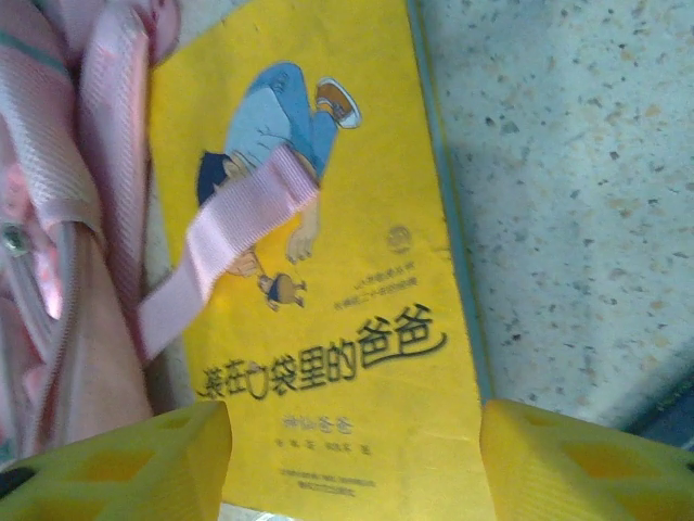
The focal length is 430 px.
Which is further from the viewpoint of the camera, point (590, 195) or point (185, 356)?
point (185, 356)

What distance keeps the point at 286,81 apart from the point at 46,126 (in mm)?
125

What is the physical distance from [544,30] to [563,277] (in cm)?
7.7

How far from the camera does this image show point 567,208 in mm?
131

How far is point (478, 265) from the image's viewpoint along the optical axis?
0.479 feet

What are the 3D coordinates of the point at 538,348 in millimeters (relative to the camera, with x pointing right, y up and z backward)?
(62, -27, -138)

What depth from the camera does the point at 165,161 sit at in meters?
0.211

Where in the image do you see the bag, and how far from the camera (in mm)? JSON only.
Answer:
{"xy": [60, 217], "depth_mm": 195}

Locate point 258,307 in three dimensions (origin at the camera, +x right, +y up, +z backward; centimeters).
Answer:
(-3.8, -1.8, -17.9)

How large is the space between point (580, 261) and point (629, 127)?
0.041 m

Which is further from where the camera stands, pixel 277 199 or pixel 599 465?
pixel 277 199

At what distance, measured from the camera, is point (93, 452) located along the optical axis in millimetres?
71

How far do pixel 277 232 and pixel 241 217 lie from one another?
1.6 cm

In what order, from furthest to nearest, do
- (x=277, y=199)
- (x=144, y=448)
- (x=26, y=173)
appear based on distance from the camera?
(x=26, y=173)
(x=277, y=199)
(x=144, y=448)

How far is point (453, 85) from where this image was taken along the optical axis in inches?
5.76

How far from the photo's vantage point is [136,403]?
204mm

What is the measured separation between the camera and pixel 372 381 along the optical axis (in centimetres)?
15.1

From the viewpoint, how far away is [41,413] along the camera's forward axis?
17.8cm
